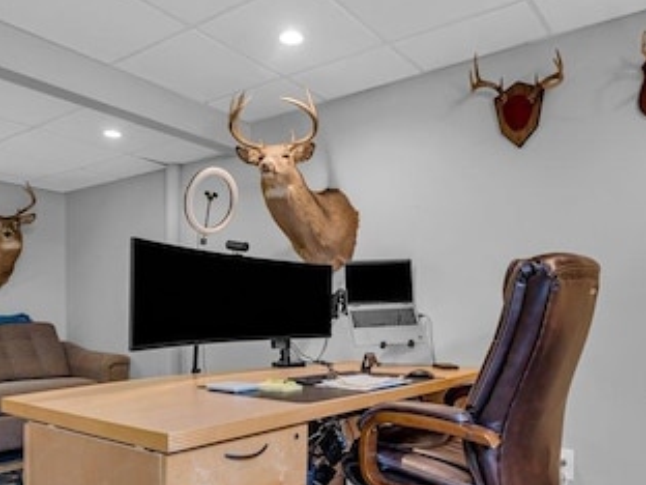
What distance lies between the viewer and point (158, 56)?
296cm

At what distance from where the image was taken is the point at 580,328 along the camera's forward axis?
158cm

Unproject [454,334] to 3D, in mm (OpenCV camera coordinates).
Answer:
(678, 487, 2793)

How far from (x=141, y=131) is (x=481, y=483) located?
9.85 feet

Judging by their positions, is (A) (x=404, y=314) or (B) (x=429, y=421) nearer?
(B) (x=429, y=421)

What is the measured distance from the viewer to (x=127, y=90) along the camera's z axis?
10.5 ft

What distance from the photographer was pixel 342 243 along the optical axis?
10.3ft

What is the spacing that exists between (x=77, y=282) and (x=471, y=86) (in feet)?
13.2

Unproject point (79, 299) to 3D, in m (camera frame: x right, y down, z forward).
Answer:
(-2.28, 0.56, 5.19)

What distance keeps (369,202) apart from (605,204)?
122 centimetres

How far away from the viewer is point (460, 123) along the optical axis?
2.94m

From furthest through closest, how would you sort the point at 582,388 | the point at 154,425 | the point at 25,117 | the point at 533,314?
the point at 25,117 → the point at 582,388 → the point at 533,314 → the point at 154,425

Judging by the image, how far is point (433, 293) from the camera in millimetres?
2884

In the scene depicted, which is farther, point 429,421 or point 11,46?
point 11,46

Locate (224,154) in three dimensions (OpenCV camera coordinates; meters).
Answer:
(-0.70, -0.60, 4.07)

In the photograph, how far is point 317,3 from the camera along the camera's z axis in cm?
247

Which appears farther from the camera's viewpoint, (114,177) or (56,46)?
(114,177)

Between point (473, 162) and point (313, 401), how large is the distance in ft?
5.63

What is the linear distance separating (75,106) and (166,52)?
2.33 ft

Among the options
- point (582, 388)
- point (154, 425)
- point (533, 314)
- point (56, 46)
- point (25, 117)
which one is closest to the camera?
point (154, 425)

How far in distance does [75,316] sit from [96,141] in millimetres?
2055

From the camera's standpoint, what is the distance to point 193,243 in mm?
4239

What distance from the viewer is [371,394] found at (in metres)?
1.82
